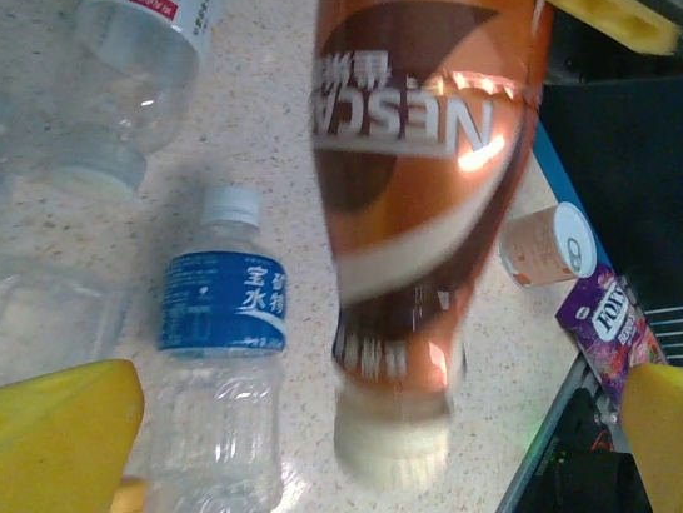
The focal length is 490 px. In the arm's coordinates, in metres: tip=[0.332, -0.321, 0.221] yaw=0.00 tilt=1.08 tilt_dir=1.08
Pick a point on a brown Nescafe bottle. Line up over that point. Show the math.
Brown Nescafe bottle: pixel (410, 163)
Spot straight below the gripper: (105, 409)
Error right in the image ≈ 0.000 m
Error up in the image ≈ 0.045 m
Image right, in the arm's axes = (cos(yaw), sin(yaw)) = (cos(0.00), sin(0.00)) = (1.000, 0.000)
Image up, in the arm's axes = (-sin(yaw), cos(yaw)) = (0.000, 1.000)
Move = error right · image right + error up · image up = 0.000 · (1.000, 0.000) + 0.045 · (0.000, 1.000) = (0.000, 0.045) m
New position = tip + move = (0.332, -0.321) + (0.000, 0.045) = (0.332, -0.276) m
Distance to move = √(0.000² + 0.045²) = 0.045 m
Lined up already (within 0.02 m)? 0.045 ≥ 0.02, so no
